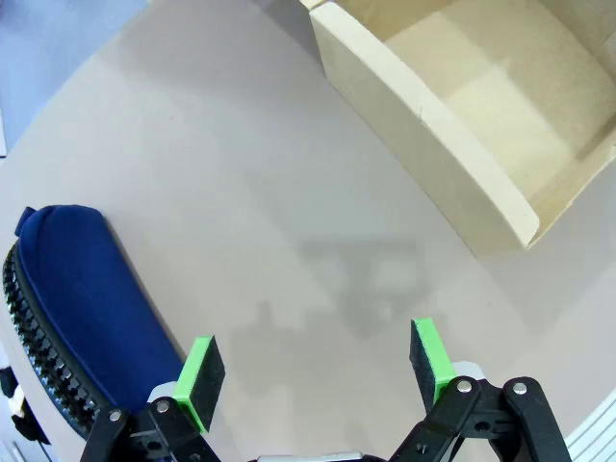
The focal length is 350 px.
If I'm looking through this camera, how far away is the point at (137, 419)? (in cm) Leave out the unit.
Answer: 8.7
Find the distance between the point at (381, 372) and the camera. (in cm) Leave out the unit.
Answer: 23.7
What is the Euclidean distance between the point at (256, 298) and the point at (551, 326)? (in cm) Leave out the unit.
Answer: 23.1
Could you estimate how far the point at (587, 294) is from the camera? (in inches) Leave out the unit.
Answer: 8.5
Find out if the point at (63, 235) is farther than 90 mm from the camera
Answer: yep
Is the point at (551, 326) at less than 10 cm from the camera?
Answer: nope
